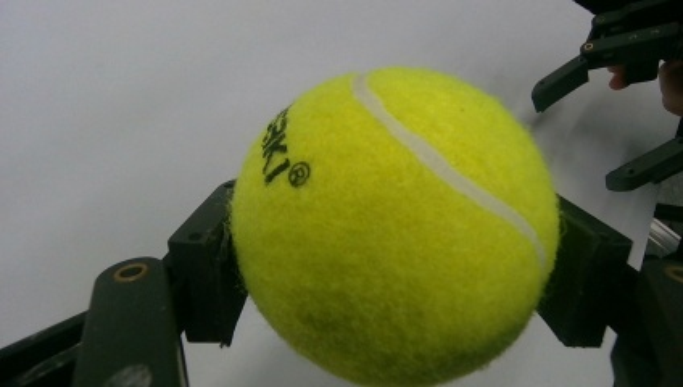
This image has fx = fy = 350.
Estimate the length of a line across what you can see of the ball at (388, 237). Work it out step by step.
True size ≈ 4.7 cm
Opposite edges: (324, 367), (465, 84)
Size in the image = √((465 − 324)² + (367 − 84)²) = 316 px
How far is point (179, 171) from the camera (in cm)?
20.3
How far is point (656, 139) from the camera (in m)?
0.316
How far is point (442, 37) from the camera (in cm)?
30.6
